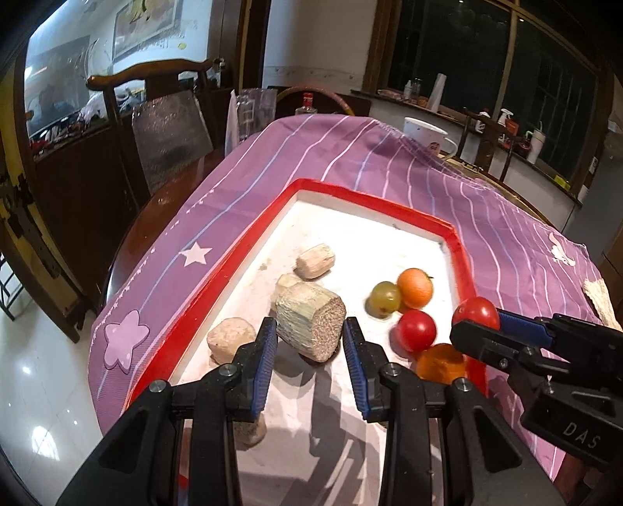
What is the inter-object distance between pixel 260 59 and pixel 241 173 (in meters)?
1.548

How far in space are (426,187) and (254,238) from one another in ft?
1.119

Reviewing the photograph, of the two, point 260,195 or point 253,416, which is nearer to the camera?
point 253,416

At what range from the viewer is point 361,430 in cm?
12.1

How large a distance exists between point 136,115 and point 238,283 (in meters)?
0.546

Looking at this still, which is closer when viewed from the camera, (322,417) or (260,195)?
(322,417)

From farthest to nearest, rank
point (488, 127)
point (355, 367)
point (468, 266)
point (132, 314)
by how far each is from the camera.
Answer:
point (488, 127) > point (468, 266) > point (132, 314) > point (355, 367)

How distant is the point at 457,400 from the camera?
0.057m

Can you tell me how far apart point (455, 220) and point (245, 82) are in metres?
1.677

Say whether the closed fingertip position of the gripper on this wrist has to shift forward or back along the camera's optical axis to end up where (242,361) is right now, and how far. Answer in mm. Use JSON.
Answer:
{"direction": "back", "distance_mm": 44}

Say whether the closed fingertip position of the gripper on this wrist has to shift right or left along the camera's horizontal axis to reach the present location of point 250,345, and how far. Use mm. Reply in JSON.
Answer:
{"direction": "left", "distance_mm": 25}

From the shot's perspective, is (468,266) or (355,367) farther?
(468,266)

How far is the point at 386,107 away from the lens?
1.310 metres

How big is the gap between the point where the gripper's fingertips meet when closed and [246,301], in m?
0.073

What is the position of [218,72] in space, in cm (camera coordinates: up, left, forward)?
(113.7, 54.9, 102.3)

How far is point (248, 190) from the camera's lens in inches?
11.71

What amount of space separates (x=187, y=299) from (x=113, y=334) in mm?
87

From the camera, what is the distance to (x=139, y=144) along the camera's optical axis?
426mm

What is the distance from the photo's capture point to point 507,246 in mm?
284

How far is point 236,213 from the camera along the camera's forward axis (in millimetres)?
264

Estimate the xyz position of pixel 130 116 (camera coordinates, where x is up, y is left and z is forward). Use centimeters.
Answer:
(34.9, 43.3, 37.4)

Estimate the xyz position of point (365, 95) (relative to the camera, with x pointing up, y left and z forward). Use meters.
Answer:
(1.128, -0.373, 1.313)

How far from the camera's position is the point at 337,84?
4.358 feet

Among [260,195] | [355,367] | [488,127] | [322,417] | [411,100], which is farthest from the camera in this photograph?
[411,100]

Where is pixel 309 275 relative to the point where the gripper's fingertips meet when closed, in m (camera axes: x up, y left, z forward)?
(0.023, 0.000, 0.068)

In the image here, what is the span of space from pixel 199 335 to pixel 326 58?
1.825 m

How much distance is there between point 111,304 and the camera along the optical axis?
17.7cm
